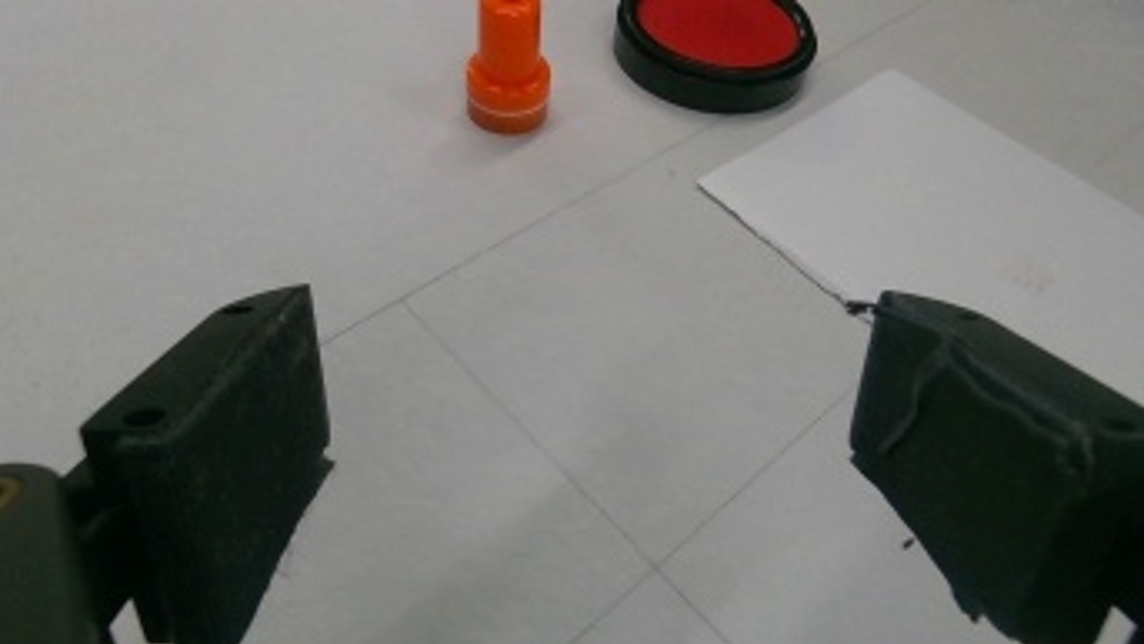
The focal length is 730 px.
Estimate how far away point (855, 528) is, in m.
0.159
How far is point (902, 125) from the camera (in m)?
0.242
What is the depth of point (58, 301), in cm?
17.5
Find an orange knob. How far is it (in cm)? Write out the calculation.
Location: (505, 75)
Opposite edges: (468, 66), (548, 66)
Size in pixels = 548 - 468 = 80 px
Actual size ≈ 2.4 cm
Depth = focal length × actual size / size in pixels = 730 × 2.4 / 80 = 21.9 cm
